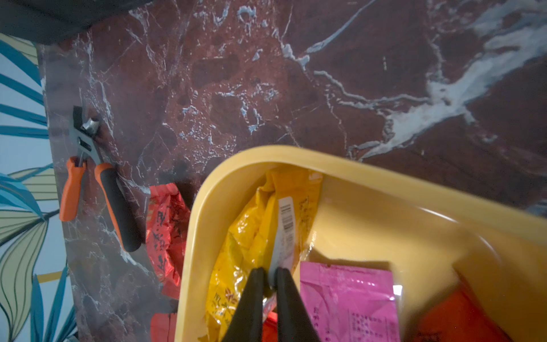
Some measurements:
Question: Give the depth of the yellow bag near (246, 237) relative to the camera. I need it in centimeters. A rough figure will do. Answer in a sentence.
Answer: From where the picture was taken, the yellow bag near (246, 237) is about 10 cm away.

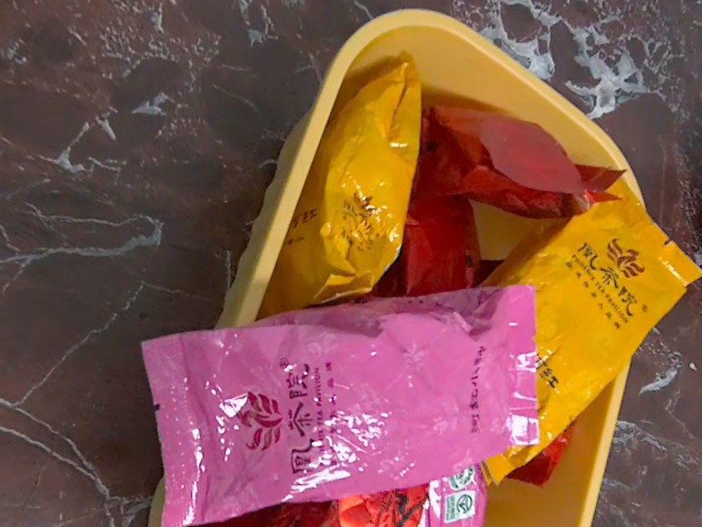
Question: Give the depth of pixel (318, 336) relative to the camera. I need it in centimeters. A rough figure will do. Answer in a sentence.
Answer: From where the picture was taken, pixel (318, 336) is about 18 cm away.

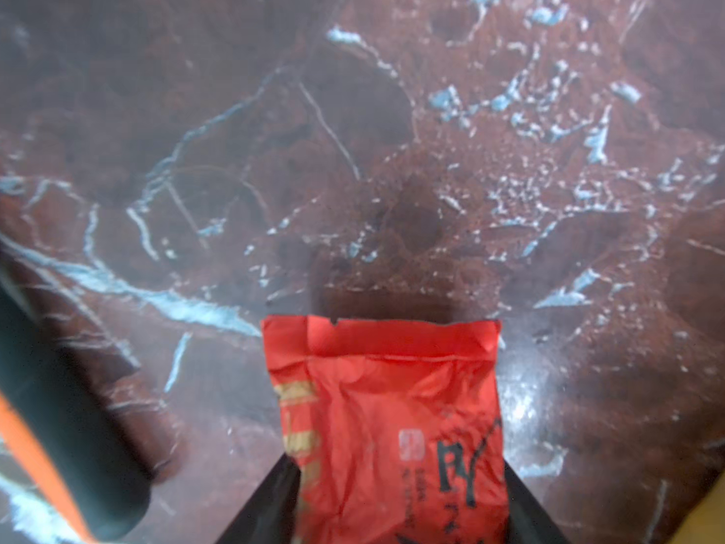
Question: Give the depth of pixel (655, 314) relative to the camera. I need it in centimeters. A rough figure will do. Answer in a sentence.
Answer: From where the picture was taken, pixel (655, 314) is about 8 cm away.

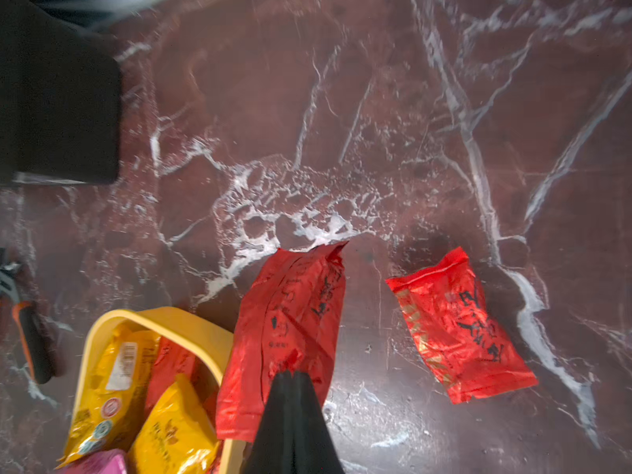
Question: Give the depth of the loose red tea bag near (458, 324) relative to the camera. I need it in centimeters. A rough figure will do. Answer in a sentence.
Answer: From where the picture was taken, the loose red tea bag near (458, 324) is about 18 cm away.

